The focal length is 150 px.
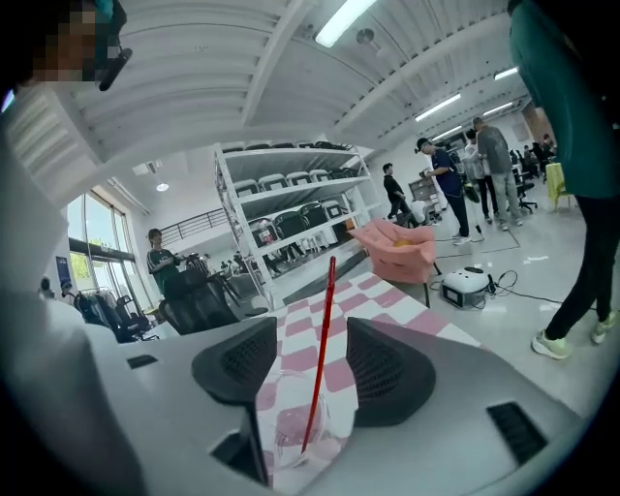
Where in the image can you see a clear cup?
(291, 430)

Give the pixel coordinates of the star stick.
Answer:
(320, 357)

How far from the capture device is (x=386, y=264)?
4.165 ft

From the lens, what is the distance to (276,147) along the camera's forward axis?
4.768 feet

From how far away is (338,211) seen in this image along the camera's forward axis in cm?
177.3

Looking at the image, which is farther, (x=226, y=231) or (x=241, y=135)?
(x=226, y=231)

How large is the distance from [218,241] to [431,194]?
9.312 m

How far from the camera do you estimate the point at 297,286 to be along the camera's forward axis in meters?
1.221

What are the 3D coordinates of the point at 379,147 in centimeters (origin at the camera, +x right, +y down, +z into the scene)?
(231.0, -326.5, 396.2)

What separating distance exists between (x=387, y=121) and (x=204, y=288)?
4.996 metres

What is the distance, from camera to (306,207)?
1.515 meters

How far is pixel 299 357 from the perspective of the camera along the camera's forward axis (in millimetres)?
277

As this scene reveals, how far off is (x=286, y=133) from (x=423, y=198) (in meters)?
5.014

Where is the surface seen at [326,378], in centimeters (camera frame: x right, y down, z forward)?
(3.2, 23.0, 20.5)

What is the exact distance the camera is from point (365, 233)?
59.53 inches

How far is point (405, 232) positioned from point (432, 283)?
2.183ft

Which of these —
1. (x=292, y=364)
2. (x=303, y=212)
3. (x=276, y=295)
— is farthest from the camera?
(x=303, y=212)

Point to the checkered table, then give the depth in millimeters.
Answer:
(374,285), 437 millimeters

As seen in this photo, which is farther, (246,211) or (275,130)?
(275,130)

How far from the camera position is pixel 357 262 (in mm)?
2522
